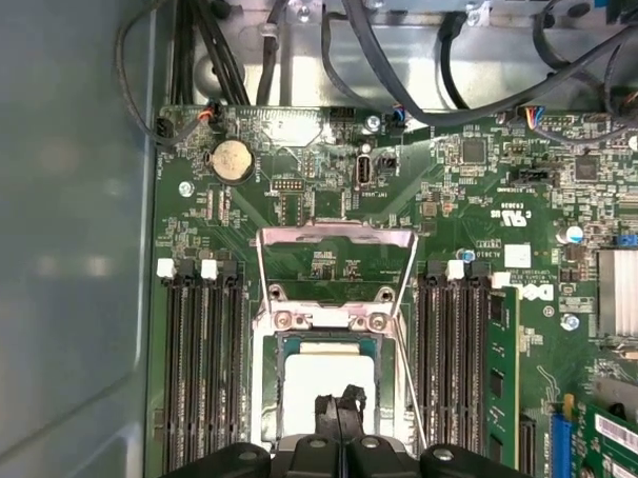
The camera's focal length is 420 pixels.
- How much more remote from the camera is the spot at (x=421, y=399) than the spot at (x=63, y=349)?
- about 0.07 m
- What is the depth value of the spot at (x=543, y=344)?
- about 0.21 m
- What's the camera's distance to the spot at (x=147, y=48)?
- about 0.20 m
- For this image, determine the depth of the spot at (x=161, y=352).
- about 0.21 m
- How far from the spot at (x=147, y=48) is the spot at (x=590, y=115)?
- about 0.23 m
